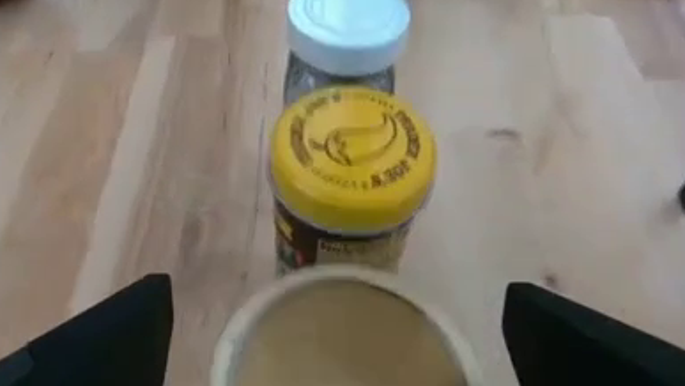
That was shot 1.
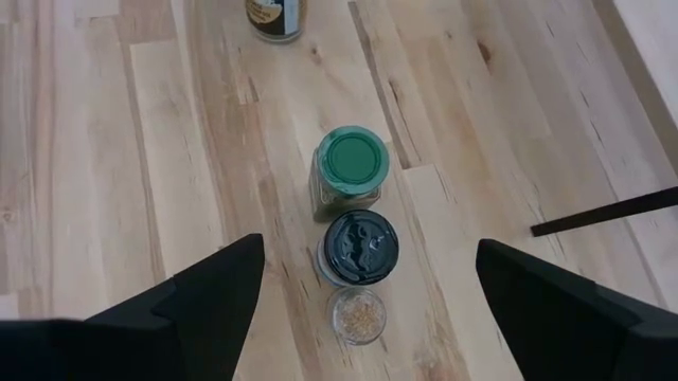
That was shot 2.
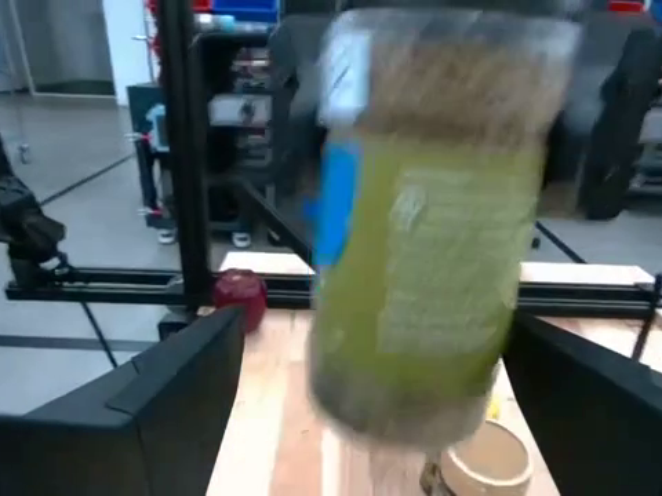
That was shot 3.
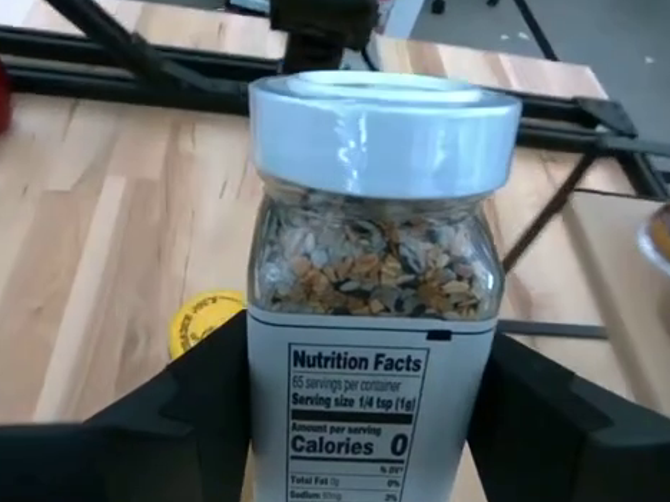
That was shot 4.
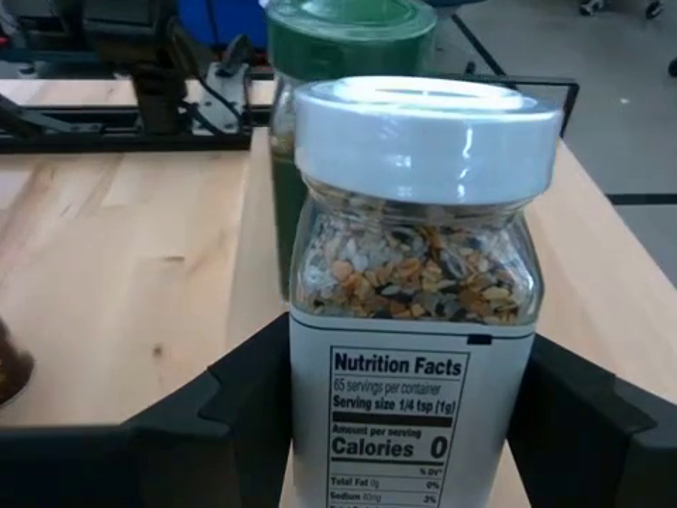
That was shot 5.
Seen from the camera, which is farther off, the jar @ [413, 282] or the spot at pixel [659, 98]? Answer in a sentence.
In this photo, of the jar @ [413, 282] and the spot at pixel [659, 98], the more distant one is the spot at pixel [659, 98].
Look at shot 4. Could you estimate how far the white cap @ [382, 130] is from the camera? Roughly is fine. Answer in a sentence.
The distance from the camera to the white cap @ [382, 130] is 6 cm.
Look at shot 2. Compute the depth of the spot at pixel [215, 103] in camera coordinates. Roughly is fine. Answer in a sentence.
The estimated depth of the spot at pixel [215, 103] from the camera is 32 cm.
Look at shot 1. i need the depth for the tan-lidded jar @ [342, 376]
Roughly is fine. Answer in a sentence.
The tan-lidded jar @ [342, 376] is at a depth of 14 cm.
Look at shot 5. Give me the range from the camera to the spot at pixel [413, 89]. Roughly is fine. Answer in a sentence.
As far as I can tell, the spot at pixel [413, 89] is 8 cm from the camera.
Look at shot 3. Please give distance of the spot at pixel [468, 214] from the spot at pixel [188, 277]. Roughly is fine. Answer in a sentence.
From the spot at pixel [468, 214] to the spot at pixel [188, 277] it is 60 cm.
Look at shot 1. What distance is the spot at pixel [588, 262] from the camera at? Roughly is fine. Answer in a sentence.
As far as I can tell, the spot at pixel [588, 262] is 28 cm from the camera.
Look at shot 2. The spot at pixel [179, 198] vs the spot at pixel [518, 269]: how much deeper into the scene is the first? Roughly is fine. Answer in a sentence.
The depth gap between the spot at pixel [518, 269] and the farther spot at pixel [179, 198] is 21 cm.
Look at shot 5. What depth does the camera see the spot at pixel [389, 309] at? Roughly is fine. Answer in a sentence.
Looking through the camera, the spot at pixel [389, 309] is about 7 cm away.
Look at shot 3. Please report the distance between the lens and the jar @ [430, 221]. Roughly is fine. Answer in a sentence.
The camera's distance to the jar @ [430, 221] comes out to 8 cm.
